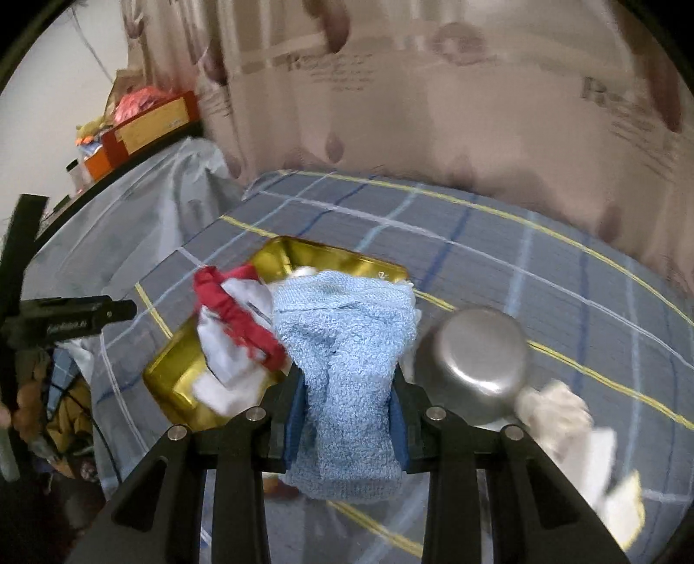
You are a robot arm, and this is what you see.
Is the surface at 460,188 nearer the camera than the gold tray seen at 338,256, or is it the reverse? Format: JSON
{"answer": "gold tray seen at 338,256"}
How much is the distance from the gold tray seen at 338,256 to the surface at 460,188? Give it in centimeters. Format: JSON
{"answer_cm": 28.2}
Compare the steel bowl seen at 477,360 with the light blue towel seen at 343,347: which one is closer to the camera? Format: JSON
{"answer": "light blue towel"}
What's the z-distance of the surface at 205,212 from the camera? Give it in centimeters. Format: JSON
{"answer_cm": 80.3}
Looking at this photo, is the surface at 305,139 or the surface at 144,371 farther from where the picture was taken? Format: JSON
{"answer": "surface at 305,139"}
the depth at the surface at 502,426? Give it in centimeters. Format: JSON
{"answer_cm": 17.8}
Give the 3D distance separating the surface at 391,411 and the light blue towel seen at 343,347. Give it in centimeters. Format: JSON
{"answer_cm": 3.1}
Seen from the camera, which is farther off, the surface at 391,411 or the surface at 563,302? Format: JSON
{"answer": "surface at 563,302"}
